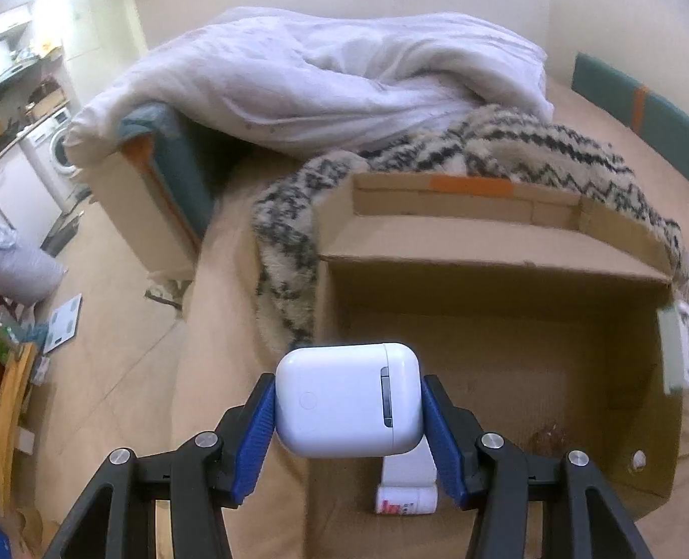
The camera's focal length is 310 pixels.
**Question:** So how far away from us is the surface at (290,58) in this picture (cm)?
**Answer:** 57.2cm

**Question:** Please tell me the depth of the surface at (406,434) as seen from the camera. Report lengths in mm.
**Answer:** 94mm

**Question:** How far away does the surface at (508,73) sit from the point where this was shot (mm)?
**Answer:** 467mm

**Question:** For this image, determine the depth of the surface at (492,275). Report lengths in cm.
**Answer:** 18.1cm

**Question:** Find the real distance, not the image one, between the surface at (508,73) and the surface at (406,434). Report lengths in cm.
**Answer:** 68.6cm

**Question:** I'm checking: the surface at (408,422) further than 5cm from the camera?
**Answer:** Yes

